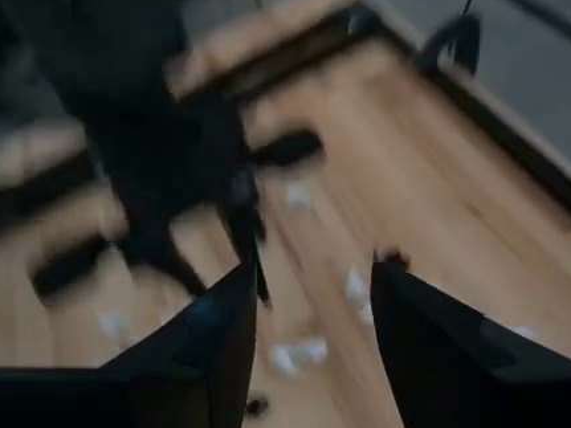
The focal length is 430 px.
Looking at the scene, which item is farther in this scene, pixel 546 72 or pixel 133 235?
pixel 546 72

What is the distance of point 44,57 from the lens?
0.168 metres

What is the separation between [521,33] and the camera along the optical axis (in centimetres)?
169.3

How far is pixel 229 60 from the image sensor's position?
65.6cm

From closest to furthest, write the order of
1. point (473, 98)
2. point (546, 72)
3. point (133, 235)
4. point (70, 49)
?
point (70, 49), point (133, 235), point (473, 98), point (546, 72)

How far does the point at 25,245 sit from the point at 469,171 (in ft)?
1.819

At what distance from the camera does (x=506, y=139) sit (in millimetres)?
460

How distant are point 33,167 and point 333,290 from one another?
0.499 m

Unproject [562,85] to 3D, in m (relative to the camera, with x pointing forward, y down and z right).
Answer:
(1.524, -0.450, 0.966)

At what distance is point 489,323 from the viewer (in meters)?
0.073

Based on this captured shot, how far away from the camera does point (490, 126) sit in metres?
0.472

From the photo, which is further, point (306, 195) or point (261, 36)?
point (261, 36)

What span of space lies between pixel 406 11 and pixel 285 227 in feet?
5.928

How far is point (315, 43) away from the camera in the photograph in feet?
2.019

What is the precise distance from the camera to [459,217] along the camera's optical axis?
0.437 meters

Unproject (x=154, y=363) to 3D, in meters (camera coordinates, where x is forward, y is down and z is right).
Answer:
(0.059, 0.021, -0.018)

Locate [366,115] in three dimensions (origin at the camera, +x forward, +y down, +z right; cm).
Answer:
(53.4, -12.1, 9.9)

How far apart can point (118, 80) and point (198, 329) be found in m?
0.141

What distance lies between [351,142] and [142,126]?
32.8 cm

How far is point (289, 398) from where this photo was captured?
386mm

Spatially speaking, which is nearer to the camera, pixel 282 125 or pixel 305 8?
pixel 282 125

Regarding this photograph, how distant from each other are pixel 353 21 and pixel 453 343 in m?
0.615

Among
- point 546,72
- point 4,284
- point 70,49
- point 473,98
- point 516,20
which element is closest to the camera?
point 70,49
